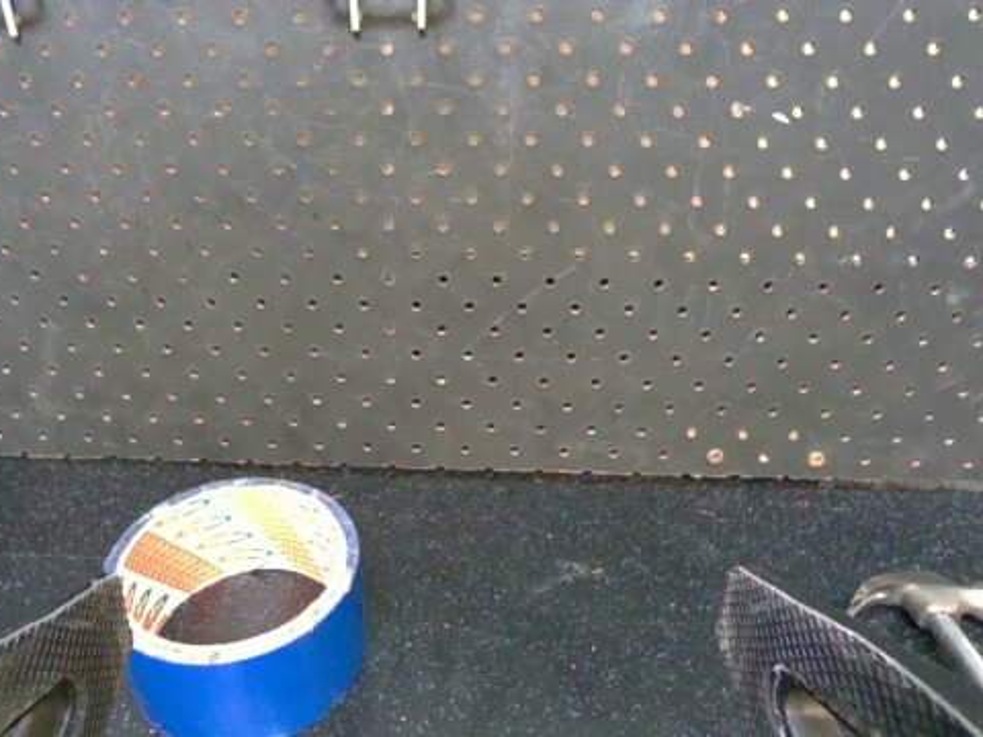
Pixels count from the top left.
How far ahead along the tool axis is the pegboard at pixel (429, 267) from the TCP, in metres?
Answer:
~0.230 m.
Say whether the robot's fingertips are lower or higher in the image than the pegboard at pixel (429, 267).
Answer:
Lower.
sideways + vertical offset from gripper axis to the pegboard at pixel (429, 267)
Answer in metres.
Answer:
Left by 0.002 m, then down by 0.031 m.
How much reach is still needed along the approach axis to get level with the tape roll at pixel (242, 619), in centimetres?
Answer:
~12.2 cm.
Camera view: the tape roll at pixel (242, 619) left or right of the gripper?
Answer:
Left.
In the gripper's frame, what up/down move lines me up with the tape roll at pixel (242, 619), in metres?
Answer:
Down by 0.147 m.
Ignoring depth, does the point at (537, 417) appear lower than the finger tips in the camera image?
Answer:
No.
